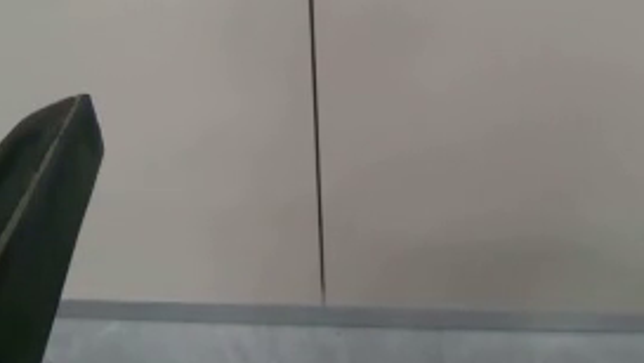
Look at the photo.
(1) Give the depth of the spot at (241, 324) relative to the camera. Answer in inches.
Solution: 29.9 in.
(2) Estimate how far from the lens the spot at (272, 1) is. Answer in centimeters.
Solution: 44.5 cm.
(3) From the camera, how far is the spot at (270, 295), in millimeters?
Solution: 646 mm.
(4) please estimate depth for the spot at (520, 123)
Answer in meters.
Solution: 0.503 m.
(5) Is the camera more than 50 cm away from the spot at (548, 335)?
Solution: Yes.
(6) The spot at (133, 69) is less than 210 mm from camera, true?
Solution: No.
